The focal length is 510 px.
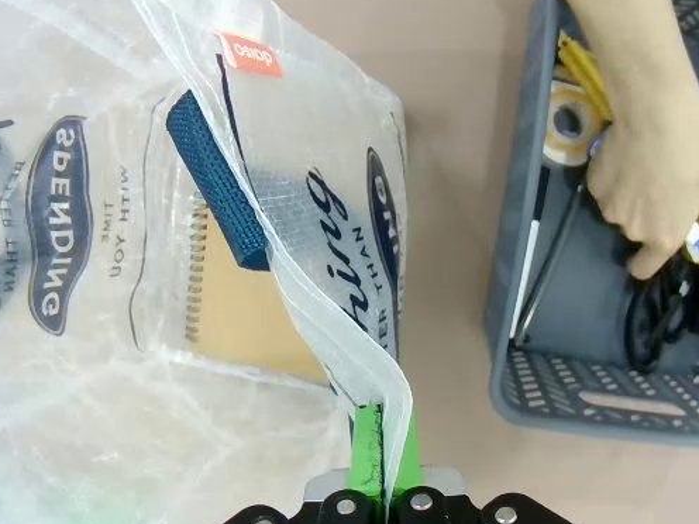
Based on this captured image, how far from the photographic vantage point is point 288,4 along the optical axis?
1.295ft

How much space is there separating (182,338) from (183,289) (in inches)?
1.57

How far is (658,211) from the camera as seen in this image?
266 mm

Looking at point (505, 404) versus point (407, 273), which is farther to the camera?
point (407, 273)

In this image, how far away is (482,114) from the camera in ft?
1.22

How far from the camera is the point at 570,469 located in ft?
1.24

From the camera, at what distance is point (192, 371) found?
15.24 inches

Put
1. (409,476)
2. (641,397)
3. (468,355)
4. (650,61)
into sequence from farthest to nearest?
(468,355) > (641,397) > (650,61) > (409,476)

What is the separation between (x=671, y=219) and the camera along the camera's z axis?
26.3cm

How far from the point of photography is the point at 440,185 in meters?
0.38

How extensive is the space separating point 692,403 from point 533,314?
13.5cm

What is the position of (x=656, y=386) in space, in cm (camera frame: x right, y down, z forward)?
(22.2, 8.8, 31.7)

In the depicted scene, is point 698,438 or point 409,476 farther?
point 698,438

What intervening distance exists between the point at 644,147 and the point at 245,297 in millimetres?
300

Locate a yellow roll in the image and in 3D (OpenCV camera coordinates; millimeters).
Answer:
[565, 121], at (153, -102, 334)

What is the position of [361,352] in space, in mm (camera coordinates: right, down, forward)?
(3, 22, 122)

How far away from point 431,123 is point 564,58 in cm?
11.2

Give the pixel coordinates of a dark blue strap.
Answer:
[219, 179]

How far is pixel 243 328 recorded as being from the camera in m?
0.40
